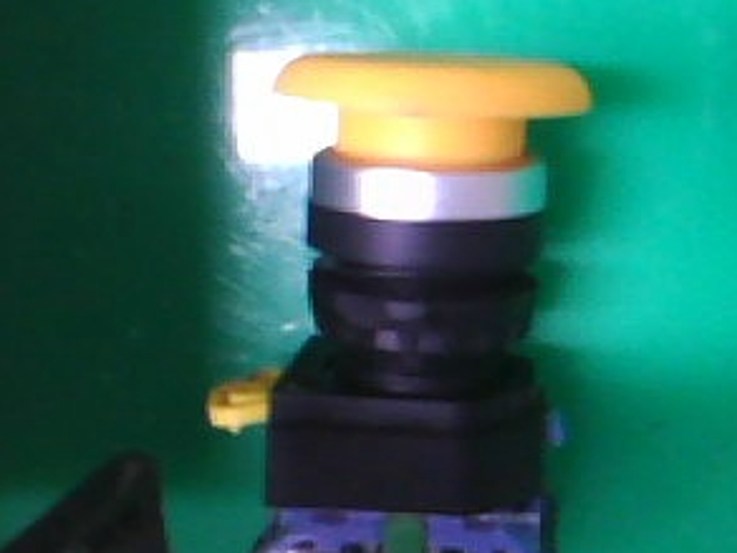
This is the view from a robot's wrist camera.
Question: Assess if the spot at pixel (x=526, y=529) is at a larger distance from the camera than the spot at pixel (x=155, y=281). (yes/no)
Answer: no

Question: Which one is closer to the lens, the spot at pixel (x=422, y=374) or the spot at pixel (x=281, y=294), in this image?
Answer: the spot at pixel (x=422, y=374)

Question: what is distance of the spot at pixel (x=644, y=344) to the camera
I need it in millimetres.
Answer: 178mm

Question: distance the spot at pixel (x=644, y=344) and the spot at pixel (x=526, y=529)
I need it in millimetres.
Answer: 37mm

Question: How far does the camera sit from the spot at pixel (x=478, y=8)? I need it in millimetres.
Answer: 175mm

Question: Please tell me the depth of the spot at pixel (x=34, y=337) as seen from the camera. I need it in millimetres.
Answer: 185mm

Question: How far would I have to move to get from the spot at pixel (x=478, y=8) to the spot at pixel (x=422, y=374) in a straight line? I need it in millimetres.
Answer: 56mm

